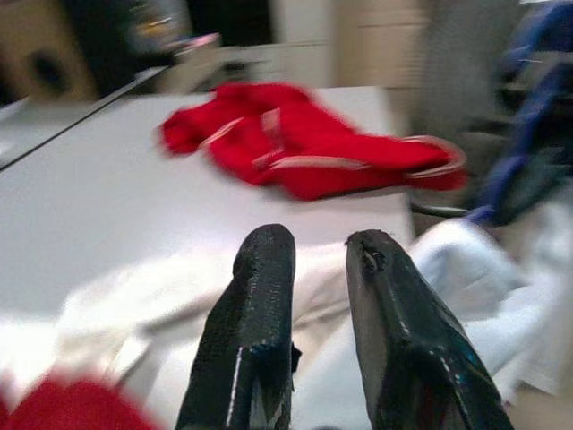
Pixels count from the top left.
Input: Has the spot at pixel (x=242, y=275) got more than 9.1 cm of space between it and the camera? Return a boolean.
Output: False
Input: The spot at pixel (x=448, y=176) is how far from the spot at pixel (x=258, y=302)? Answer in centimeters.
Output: 45.3 cm
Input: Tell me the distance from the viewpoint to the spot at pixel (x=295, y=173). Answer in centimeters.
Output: 47.5 cm
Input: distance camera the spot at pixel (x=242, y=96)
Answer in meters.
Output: 0.719 m
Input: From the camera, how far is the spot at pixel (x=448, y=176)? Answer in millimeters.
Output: 461 mm
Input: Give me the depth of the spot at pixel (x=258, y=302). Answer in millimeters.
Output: 64 mm
